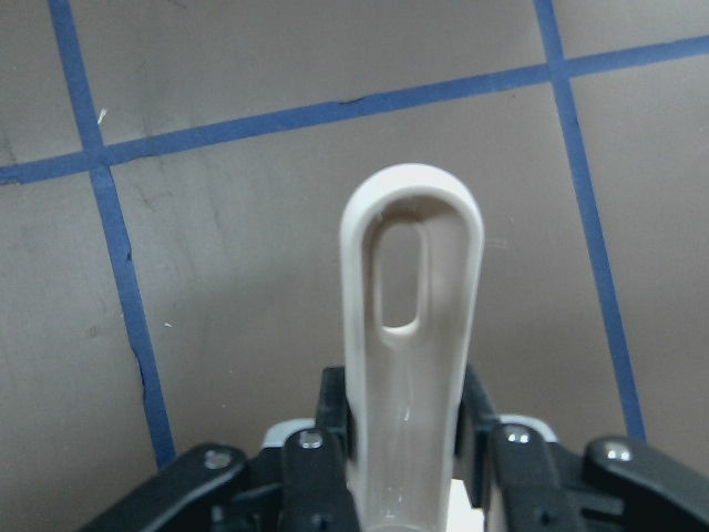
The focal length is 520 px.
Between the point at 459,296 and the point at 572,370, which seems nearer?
the point at 459,296

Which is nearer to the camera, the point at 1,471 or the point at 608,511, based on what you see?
the point at 608,511

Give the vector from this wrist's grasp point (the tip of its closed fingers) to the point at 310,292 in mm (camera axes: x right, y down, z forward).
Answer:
(-38, -25, 100)

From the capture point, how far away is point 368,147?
0.263 m

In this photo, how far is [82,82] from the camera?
0.824 feet

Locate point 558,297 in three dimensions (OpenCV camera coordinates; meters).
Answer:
(0.102, 0.017, 0.270)

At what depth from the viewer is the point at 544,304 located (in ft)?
0.884

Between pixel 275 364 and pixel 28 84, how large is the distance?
0.593ft

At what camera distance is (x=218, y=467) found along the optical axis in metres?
0.100

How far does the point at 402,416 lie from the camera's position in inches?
6.18

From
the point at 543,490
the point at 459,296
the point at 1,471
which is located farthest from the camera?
the point at 1,471

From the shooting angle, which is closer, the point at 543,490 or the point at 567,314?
the point at 543,490

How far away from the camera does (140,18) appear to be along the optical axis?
0.254 meters

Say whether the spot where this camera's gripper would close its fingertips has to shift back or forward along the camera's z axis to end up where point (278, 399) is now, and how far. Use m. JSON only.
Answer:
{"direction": "forward", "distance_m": 0.098}

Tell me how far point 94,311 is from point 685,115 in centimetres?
32.1

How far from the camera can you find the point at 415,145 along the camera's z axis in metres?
0.265

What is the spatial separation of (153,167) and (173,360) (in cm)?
9.5

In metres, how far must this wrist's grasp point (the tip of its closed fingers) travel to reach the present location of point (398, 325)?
0.102

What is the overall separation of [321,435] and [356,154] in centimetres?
17.7

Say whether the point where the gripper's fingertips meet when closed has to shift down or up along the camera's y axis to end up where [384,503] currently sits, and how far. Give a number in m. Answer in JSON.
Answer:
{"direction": "down", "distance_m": 0.041}

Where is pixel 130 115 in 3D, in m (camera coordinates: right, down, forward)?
(-0.114, -0.073, 0.253)

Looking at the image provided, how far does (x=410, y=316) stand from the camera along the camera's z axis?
0.262m

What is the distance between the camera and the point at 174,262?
254 millimetres

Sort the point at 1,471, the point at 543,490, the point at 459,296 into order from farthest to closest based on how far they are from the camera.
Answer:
the point at 1,471 → the point at 459,296 → the point at 543,490

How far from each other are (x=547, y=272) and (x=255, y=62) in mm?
183

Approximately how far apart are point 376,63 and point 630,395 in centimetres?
21.8

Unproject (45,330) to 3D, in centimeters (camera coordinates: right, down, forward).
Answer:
(-15.3, 3.2, 24.9)
